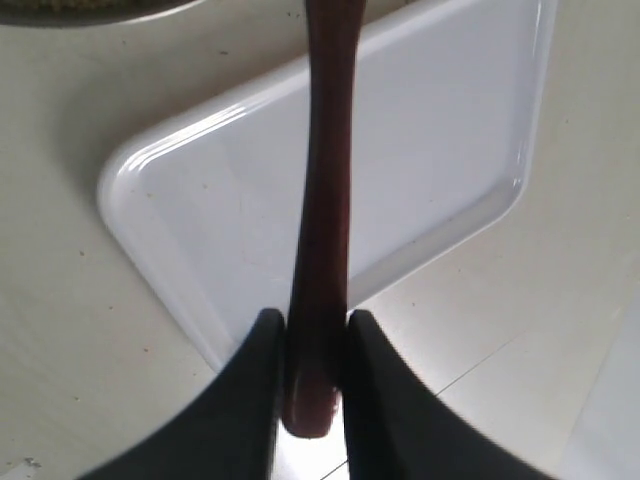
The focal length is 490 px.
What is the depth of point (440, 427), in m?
0.074
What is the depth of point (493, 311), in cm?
50.6
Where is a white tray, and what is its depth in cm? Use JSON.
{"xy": [201, 195], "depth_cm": 24.1}
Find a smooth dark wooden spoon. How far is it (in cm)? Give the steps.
Location: (316, 320)
Opposite edges: (302, 217), (349, 219)
Apparent size = √((349 − 302)² + (219 − 217)²) = 47 px
Real size ≈ 1.0 cm
Distance = focal length × real size ÷ apparent size = 490 × 1.0 ÷ 47 = 10.4 cm
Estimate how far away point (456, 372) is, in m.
0.547
